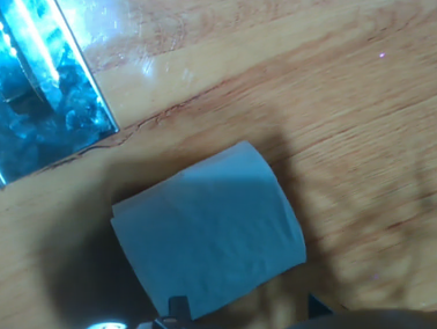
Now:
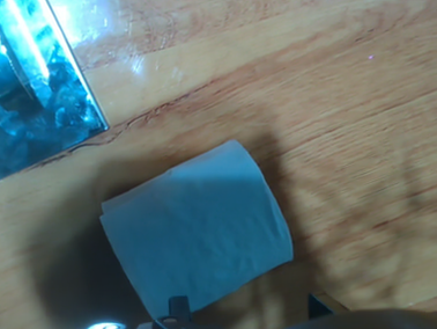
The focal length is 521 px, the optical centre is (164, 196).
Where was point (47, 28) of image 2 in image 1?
[57, 30]
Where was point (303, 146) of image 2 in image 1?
[315, 147]
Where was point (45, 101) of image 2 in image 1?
[55, 104]
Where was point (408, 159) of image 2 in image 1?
[421, 159]
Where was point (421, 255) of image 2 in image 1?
[436, 256]
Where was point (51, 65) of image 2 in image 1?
[61, 68]
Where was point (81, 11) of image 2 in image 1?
[91, 13]
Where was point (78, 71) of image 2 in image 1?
[88, 73]
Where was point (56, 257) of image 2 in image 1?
[66, 260]
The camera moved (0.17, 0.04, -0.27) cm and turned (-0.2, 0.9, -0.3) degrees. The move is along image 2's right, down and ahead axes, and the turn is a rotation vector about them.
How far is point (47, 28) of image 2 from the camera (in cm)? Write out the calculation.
Same point in image 1: (57, 30)
Lens distortion: small
With the camera's turn undone = (57, 30) rotated by (0.2, -0.9, 0.3) degrees = (49, 27)
Disparity in x = 49 - 47 = 2 px, too small to triangulate
Depth by eye: about 37.4 cm
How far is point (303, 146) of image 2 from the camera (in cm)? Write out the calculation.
Same point in image 1: (315, 147)
Lens distortion: small
With the camera's turn undone = (315, 147) rotated by (0.2, -0.9, 0.3) degrees = (306, 146)
Disparity in x = 306 - 303 = 3 px, too small to triangulate
Depth by eye: about 42.7 cm
